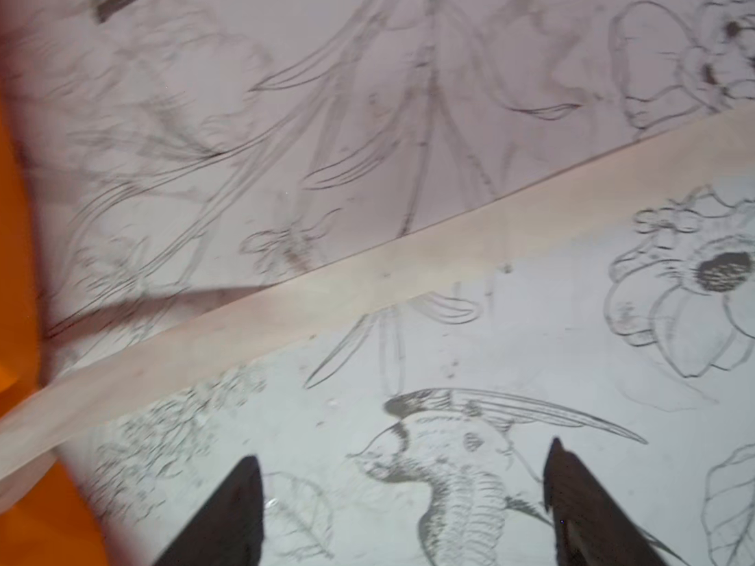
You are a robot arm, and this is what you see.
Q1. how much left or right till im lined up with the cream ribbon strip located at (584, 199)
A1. 7.7 centimeters to the right

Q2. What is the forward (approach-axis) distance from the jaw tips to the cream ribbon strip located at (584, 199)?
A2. 11.5 centimeters

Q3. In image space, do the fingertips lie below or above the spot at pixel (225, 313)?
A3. below

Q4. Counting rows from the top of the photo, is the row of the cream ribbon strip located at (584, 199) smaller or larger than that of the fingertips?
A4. smaller

